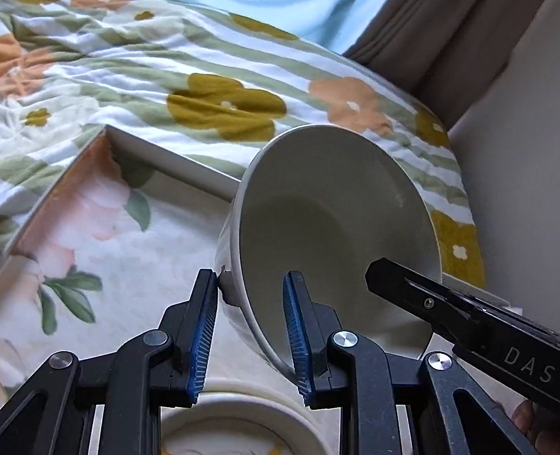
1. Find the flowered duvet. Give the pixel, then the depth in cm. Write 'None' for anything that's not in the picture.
[159, 91], 64.7 centimetres
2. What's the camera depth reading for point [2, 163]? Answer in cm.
Estimated at 41.5 centimetres.
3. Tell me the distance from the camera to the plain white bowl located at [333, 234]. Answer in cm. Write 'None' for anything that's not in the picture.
I'd estimate 15.9 centimetres.
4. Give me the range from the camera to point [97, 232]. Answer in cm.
Approximately 26.8 centimetres.
